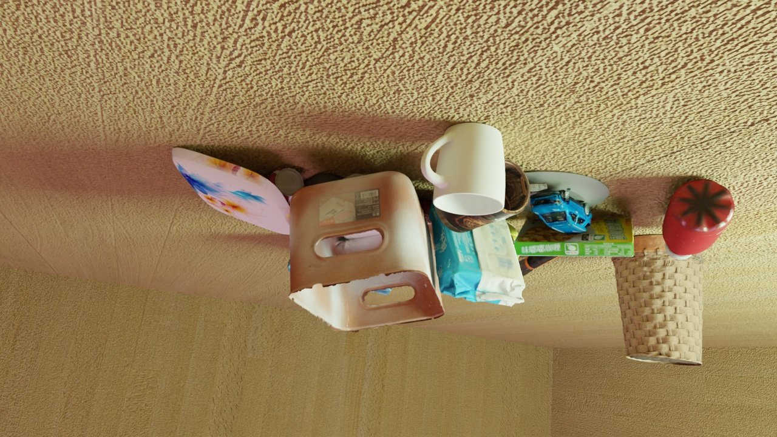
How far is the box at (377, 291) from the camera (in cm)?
126.2
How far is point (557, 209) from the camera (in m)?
0.77
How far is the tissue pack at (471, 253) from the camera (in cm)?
82.0
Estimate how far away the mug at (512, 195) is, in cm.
76.0
